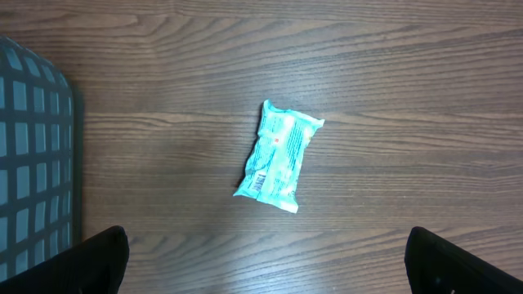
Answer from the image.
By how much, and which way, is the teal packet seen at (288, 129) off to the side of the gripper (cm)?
3.2 right
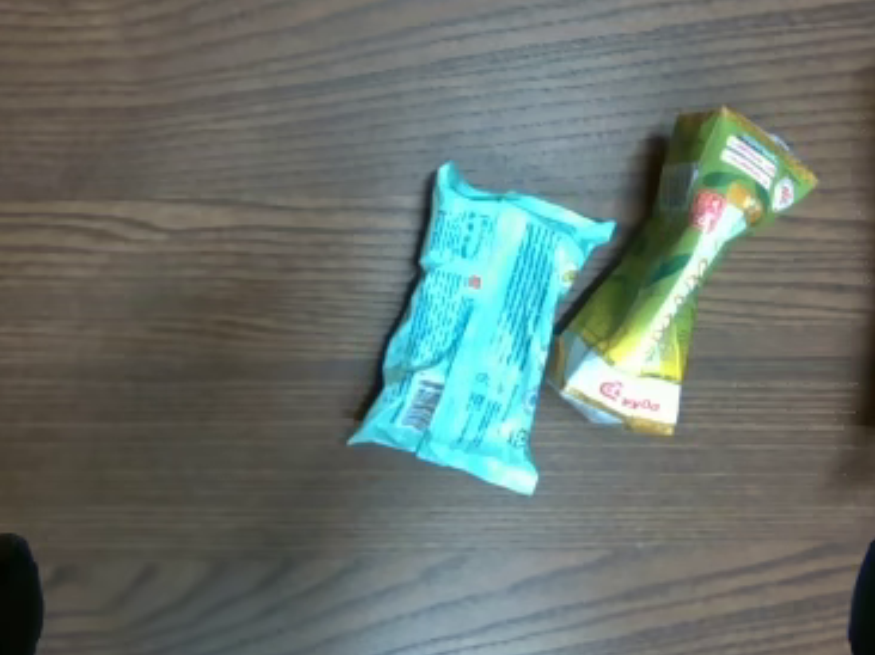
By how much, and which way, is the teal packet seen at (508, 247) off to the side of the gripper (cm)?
3.2 right
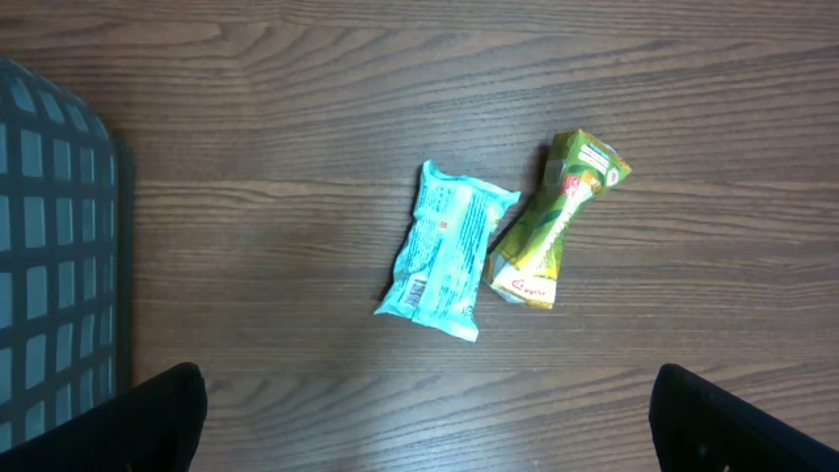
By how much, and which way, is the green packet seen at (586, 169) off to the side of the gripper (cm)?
11.5 right
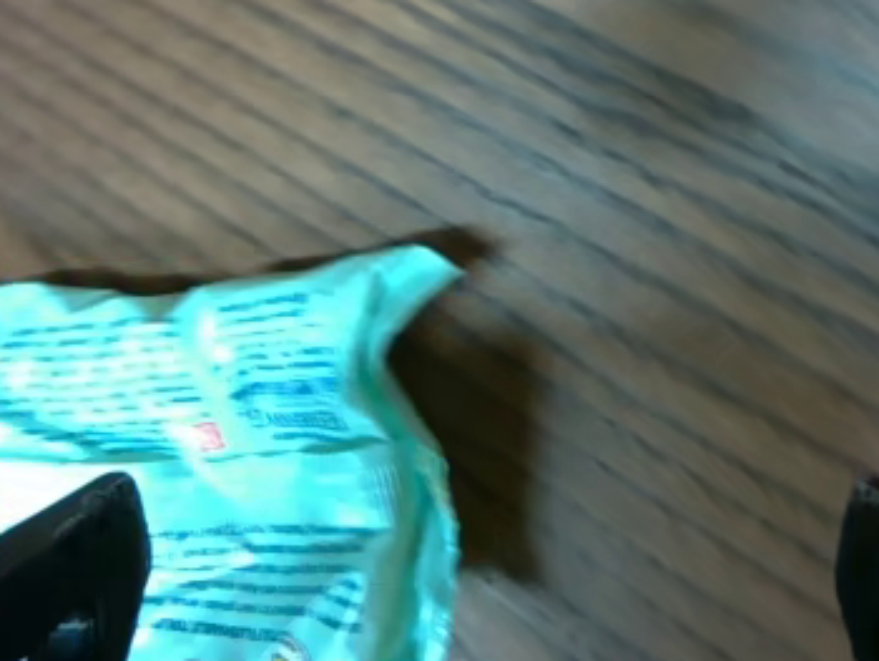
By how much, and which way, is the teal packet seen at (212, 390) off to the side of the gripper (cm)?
4.4 left
